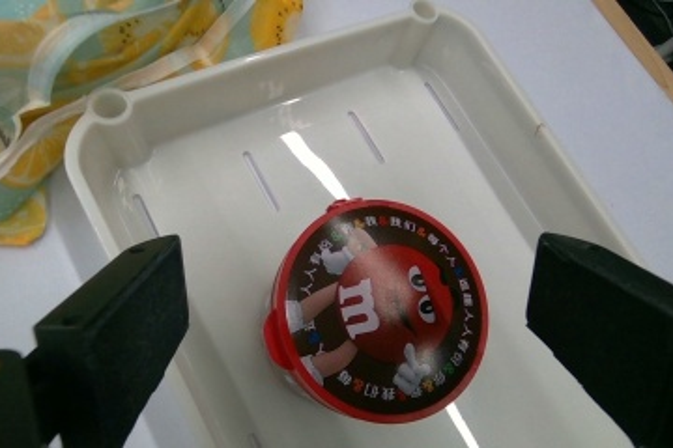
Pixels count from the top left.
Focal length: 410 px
(1) To grasp the cartoon candy lid, what opening width is needed?
Solution: 0.065 m
(2) Say which is nearer to the lens: the white slotted tray or the cartoon candy lid.
Solution: The cartoon candy lid
(3) I'm wondering how far the cartoon candy lid at pixel 374,327 is from the white slotted tray at pixel 378,112.
Solution: 0.152 m
